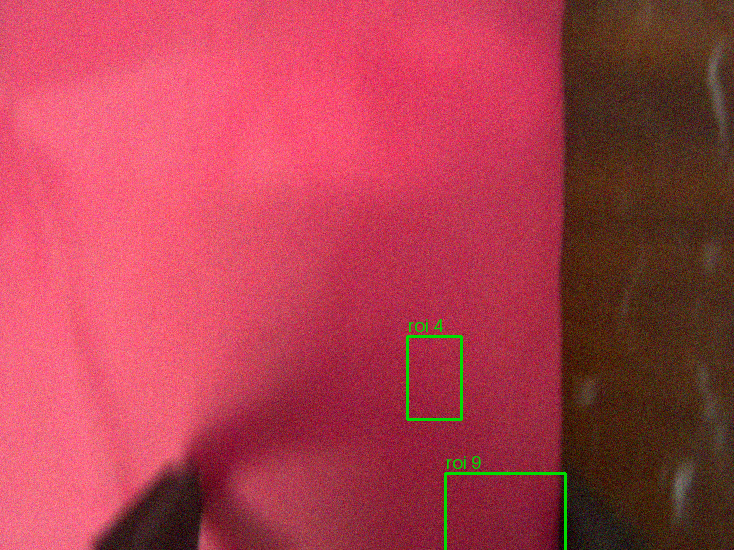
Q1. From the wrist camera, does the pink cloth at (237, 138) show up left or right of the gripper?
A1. left

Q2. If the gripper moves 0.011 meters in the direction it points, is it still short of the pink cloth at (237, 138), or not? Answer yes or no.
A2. yes

